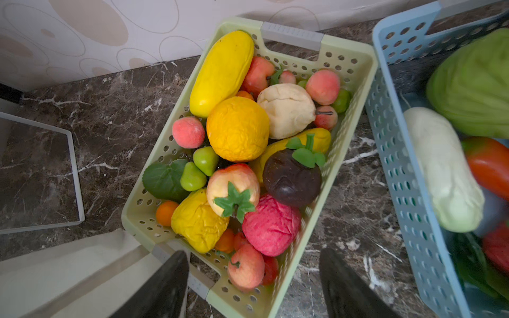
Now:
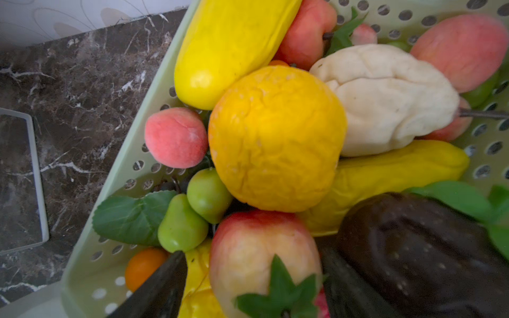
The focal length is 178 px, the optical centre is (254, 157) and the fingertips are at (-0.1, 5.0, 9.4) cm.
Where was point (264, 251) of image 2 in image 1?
[226, 180]
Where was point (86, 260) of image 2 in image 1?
[134, 204]
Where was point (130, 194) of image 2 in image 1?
[161, 165]
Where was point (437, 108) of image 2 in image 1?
[305, 110]
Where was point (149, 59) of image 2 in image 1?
[164, 90]
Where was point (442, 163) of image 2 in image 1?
[316, 136]
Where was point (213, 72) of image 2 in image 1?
[210, 97]
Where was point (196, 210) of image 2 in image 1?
[200, 168]
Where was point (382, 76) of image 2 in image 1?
[284, 98]
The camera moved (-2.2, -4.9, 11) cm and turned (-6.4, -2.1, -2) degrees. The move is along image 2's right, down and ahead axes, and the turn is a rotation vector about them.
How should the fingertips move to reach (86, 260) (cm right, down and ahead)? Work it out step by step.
In image 1: (134, 204)
Lens distortion: small
Corrected for the turn = (134, 204) rotated by (6.4, 2.1, 2) degrees = (145, 179)
Disparity in y = 179 - 260 = -81 px
Pixels from centre = 179 - 157 = 22 px
Depth = (focal length × move down - pixels from centre × move ahead) / disparity = (178 × (-4.9) - 22 × 11) / (-81) = (-872.2 - 242) / (-81) = -1114.2 / (-81) = 13.8 cm
Right of the camera ≈ -13.1 cm
Down from the camera ≈ 7.6 cm
Offset = (right, down, depth) - fingertips = (-13.1, 7.6, 13.8) - (-0.1, 5.0, 9.4) = (-13.0, 2.6, 4.4) cm
Would closing now pinch that exact spot? no
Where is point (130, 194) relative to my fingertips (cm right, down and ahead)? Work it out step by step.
In image 1: (161, 165)
Lens distortion: small
Corrected for the turn = (161, 165) rotated by (6.4, 2.1, 2) degrees = (169, 142)
Disparity in y = 142 - 194 = -52 px
Pixels from centre = 142 - 157 = -15 px
Depth = (focal length × move down - pixels from centre × move ahead) / disparity = (178 × (-4.9) - (-15) × 11) / (-52) = (-872.2 - (-165)) / (-52) = -707.2 / (-52) = 13.6 cm
Right of the camera ≈ -9.5 cm
Down from the camera ≈ 2.6 cm
Offset = (right, down, depth) - fingertips = (-9.5, 2.6, 13.6) - (-0.1, 5.0, 9.4) = (-9.4, -2.4, 4.2) cm
Would closing now pinch that exact spot? no
